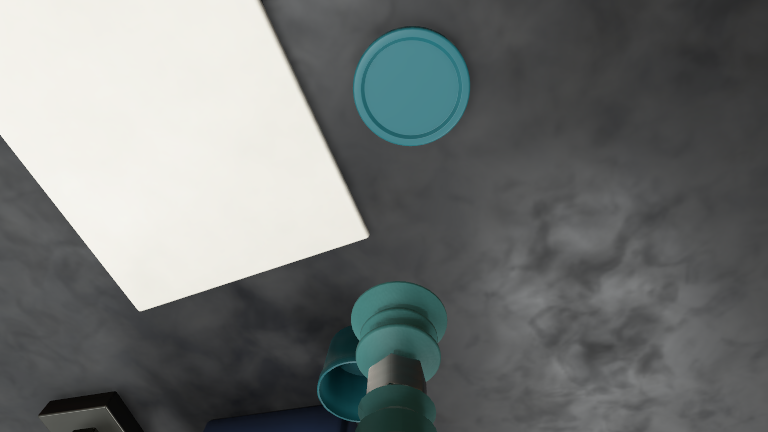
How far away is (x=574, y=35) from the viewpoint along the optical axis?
271 mm

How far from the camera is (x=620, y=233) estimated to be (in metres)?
0.329

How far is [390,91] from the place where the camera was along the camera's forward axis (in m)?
0.283

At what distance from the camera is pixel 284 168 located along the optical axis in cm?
31.0

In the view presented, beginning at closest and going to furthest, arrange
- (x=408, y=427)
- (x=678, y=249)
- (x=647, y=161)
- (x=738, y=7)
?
(x=408, y=427) → (x=738, y=7) → (x=647, y=161) → (x=678, y=249)

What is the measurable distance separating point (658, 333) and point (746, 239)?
0.309 feet

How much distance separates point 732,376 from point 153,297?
1.545 ft

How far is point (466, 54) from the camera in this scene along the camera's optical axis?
27.8 cm

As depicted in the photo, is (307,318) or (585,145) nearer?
(585,145)

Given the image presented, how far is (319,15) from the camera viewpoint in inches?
10.71

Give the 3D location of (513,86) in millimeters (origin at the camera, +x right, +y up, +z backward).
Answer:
(79, 79, -286)

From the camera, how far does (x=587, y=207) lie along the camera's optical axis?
0.321m

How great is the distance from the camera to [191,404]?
42.9cm

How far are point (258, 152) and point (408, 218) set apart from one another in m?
0.111

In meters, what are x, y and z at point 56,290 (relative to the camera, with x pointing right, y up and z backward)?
(-0.261, -0.059, -0.374)

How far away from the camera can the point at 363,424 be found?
89mm

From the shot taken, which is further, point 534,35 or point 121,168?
point 121,168

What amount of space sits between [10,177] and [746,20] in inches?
18.80

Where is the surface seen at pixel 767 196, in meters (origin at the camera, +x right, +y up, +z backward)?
(0.255, 0.013, -0.312)

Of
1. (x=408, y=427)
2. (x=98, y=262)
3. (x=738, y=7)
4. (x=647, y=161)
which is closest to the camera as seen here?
(x=408, y=427)

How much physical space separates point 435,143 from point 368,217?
0.233ft

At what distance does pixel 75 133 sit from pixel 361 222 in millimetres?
195

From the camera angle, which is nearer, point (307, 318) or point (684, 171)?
point (684, 171)
